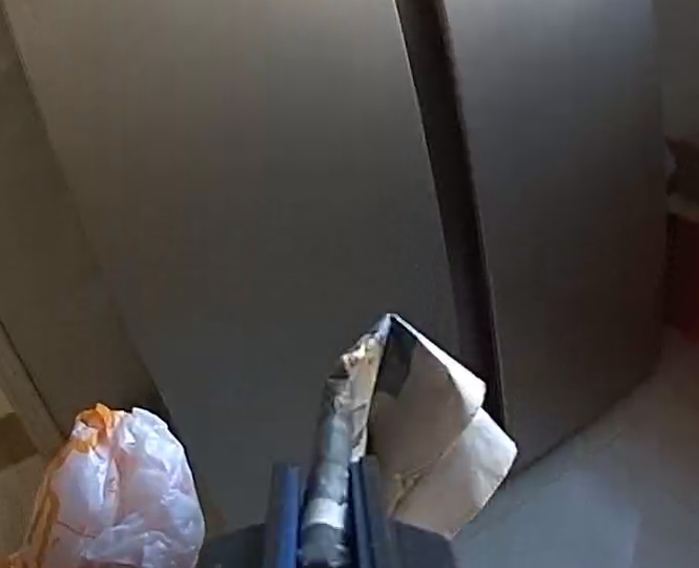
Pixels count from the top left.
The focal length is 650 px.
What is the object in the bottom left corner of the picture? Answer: It is a crumpled white plastic bag with orange markings.
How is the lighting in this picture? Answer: Dim and uneven
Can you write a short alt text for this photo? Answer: A gripper holds a crumpled, folded piece of packaging in front of large grey panels, with a plastic bag nearby.
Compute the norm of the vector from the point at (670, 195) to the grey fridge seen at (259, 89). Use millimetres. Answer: Best guess: 969 millimeters.
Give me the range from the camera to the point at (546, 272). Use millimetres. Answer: The depth is 968 millimeters.
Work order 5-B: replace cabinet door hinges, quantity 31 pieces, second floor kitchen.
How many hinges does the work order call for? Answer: The work order calls for 31 hinges.
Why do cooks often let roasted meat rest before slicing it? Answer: Resting helps the meat hold on to its juices when it is cut.
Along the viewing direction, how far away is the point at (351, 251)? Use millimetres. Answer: 793 millimeters or so.
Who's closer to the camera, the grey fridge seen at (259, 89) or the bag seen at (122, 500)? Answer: The bag is nearer the lens.
